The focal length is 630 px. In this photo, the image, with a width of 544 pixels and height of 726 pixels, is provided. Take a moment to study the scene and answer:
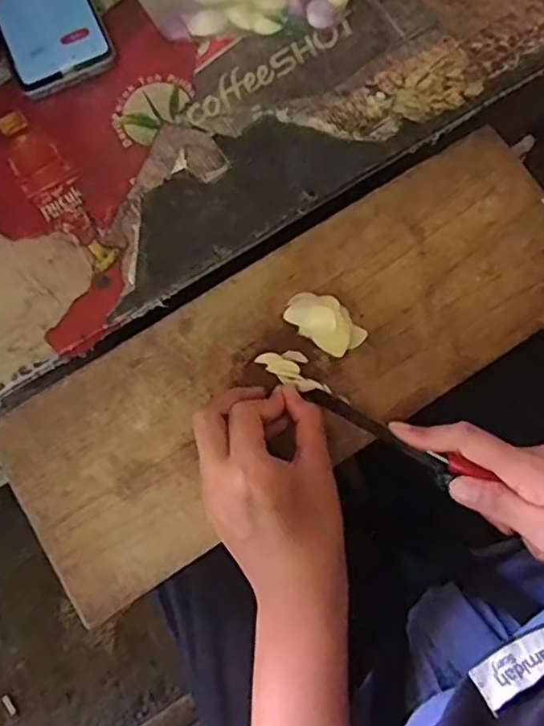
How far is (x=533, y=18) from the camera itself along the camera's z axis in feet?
1.51

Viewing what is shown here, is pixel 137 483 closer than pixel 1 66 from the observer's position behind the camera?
Yes

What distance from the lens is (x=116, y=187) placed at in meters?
0.45

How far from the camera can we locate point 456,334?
0.43 m

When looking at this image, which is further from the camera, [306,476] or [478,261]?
[478,261]

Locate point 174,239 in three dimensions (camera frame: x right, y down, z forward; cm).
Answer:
(-6.9, -8.7, 44.2)

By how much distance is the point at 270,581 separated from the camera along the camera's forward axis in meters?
0.37

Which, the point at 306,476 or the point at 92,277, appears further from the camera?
the point at 92,277

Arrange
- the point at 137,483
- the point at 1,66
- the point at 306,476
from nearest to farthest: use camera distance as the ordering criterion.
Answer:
1. the point at 306,476
2. the point at 137,483
3. the point at 1,66

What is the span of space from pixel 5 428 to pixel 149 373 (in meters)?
0.10

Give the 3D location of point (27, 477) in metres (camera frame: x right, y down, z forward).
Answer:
(-0.160, 0.075, 0.422)

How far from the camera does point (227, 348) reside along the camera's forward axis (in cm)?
43.6

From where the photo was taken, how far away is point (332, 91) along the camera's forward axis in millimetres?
458

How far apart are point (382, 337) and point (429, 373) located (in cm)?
4.1

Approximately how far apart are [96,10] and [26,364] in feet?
0.93

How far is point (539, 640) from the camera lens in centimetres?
24.8

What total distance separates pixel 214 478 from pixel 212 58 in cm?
31.8

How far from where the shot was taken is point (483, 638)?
38.1 cm

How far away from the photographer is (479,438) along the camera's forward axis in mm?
367

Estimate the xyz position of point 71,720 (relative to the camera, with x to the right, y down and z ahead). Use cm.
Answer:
(-30.5, 54.4, 99.6)

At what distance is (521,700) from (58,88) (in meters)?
0.48

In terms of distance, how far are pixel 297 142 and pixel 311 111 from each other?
0.03 metres

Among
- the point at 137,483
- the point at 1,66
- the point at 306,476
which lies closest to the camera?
the point at 306,476
